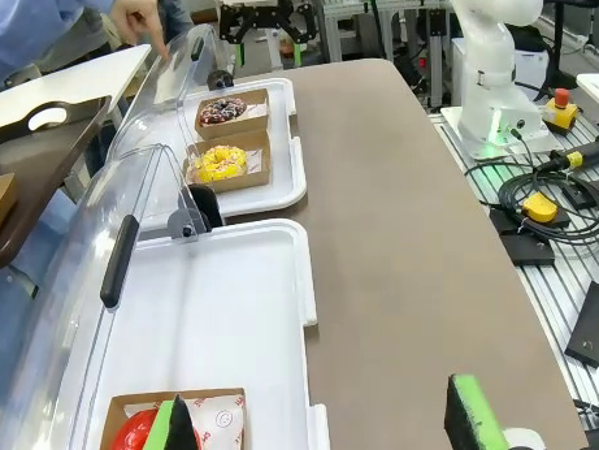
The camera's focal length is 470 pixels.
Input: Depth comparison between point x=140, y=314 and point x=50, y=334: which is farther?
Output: point x=140, y=314
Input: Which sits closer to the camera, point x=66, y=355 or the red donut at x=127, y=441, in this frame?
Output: point x=66, y=355
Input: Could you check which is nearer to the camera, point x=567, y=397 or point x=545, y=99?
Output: point x=567, y=397
